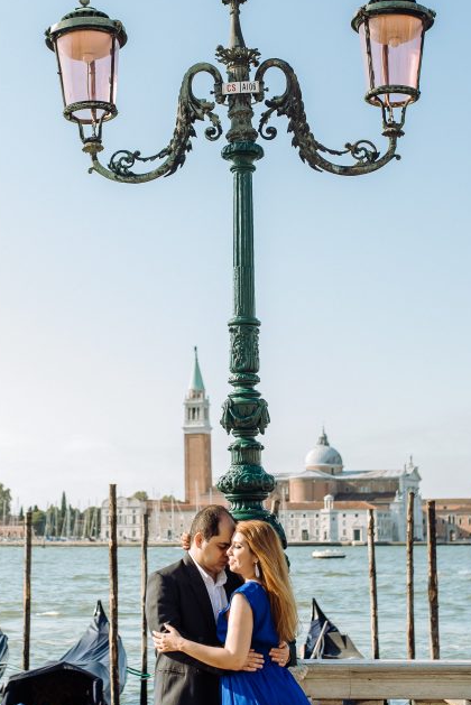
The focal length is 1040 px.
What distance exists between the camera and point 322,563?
246ft

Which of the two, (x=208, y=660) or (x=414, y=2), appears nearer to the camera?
(x=208, y=660)

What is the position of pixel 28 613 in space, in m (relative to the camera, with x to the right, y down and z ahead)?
(-3.46, 4.37, 17.21)

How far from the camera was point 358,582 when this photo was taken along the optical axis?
52.3 metres

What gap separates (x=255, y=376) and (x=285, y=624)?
40.1 inches

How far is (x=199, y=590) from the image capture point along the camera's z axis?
2929mm

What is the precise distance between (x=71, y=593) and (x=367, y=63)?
3884 cm

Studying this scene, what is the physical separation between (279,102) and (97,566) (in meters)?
65.6

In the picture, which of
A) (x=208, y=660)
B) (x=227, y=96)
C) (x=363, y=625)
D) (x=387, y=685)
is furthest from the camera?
(x=363, y=625)

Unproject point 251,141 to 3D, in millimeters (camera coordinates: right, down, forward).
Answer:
(59, -770, 3816)

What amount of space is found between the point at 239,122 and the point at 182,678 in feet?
6.67

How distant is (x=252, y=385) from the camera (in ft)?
11.9

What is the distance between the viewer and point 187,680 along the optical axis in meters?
2.85

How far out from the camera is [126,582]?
50.3 meters

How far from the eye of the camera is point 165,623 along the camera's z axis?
287 centimetres

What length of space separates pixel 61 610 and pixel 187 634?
31.2 metres

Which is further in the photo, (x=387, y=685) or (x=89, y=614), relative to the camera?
(x=89, y=614)

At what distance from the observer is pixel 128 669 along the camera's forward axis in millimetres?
15547

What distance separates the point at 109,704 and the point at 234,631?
400 inches

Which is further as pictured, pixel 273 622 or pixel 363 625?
pixel 363 625

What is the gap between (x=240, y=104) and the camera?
390 centimetres

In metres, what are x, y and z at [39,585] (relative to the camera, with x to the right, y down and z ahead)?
(-8.88, 10.58, 46.69)

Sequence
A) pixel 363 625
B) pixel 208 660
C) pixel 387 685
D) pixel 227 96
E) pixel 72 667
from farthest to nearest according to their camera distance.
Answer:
pixel 363 625
pixel 72 667
pixel 227 96
pixel 387 685
pixel 208 660
